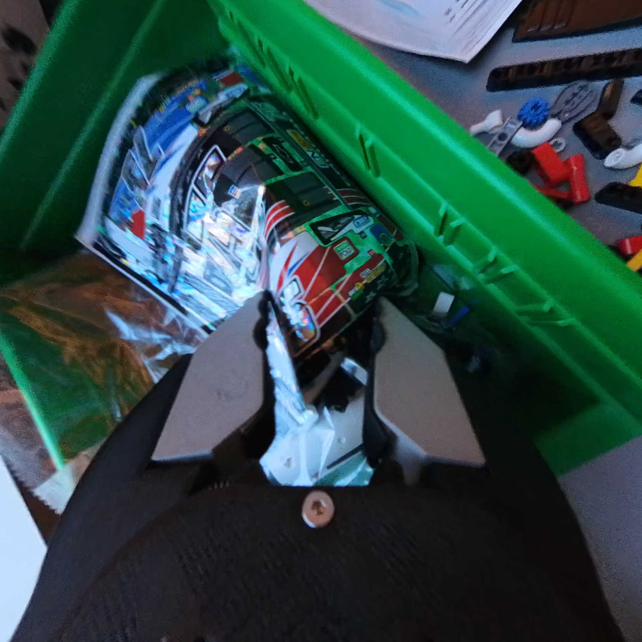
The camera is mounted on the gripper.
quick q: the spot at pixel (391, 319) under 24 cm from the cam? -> yes
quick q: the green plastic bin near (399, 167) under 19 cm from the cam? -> yes
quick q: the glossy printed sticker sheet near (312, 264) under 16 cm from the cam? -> yes
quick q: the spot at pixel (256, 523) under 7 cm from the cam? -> yes
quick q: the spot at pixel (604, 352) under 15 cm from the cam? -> yes
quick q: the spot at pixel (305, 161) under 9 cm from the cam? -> no
